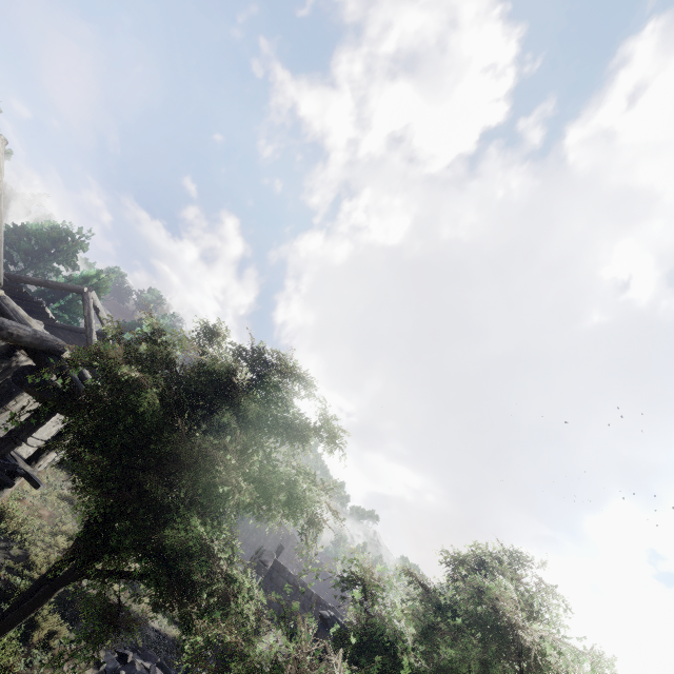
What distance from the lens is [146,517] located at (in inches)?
265

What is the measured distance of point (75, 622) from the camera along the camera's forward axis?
10062 mm

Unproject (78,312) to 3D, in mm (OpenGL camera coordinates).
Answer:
(-19803, 1896, -25812)

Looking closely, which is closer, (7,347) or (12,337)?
(12,337)

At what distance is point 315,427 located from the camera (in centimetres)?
903

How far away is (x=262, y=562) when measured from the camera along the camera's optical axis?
1422cm

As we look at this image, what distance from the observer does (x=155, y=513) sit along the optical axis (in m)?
7.11

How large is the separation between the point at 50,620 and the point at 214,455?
8390 mm

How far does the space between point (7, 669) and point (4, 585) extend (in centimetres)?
266

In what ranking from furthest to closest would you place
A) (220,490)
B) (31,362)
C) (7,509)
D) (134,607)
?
(134,607) > (7,509) > (31,362) > (220,490)

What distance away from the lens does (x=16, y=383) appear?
8070mm

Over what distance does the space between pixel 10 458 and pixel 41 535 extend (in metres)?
4.23

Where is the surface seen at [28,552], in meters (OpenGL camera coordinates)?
(-10.13, -7.08, -11.09)

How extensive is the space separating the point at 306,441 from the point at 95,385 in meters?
6.21

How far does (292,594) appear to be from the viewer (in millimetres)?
15391

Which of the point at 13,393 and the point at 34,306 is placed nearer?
the point at 13,393

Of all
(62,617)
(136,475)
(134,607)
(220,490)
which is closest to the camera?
(220,490)

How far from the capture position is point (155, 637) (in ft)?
40.9

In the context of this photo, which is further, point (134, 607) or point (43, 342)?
point (134, 607)

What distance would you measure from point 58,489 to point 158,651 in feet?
30.6

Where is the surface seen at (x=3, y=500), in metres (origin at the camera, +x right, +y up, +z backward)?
(-12.64, -6.21, -12.78)

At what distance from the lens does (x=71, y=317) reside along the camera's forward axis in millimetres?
25469

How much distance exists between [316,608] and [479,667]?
50.2 feet
